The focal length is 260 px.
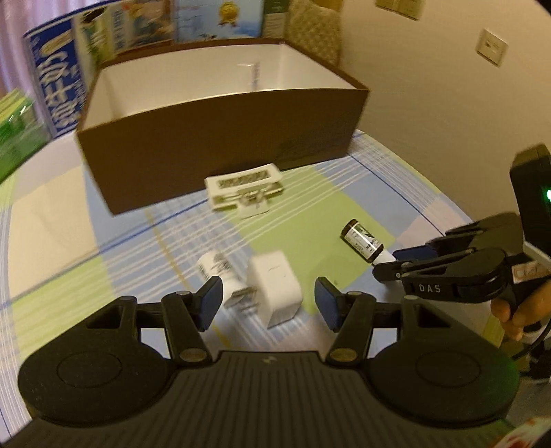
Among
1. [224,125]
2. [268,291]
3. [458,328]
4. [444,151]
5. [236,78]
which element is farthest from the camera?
[444,151]

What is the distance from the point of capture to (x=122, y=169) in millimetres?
206

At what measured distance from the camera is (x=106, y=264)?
0.686ft

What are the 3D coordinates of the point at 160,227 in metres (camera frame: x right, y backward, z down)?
(-0.112, -0.244, 0.008)

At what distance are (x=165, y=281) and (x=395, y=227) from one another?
0.255 metres

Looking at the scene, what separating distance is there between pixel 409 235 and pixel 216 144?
0.786 feet

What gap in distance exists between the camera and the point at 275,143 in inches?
10.79

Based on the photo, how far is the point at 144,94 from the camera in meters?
0.350

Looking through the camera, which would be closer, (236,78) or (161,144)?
(161,144)

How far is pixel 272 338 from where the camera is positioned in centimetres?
19.1

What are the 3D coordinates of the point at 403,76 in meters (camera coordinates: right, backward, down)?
(0.430, -0.653, -0.461)

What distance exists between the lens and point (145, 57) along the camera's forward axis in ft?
0.989

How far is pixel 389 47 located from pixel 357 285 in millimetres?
797

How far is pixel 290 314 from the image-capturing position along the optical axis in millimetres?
185

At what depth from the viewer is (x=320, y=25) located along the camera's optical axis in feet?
1.978

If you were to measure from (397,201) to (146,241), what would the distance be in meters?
0.303

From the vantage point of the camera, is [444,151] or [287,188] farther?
[444,151]
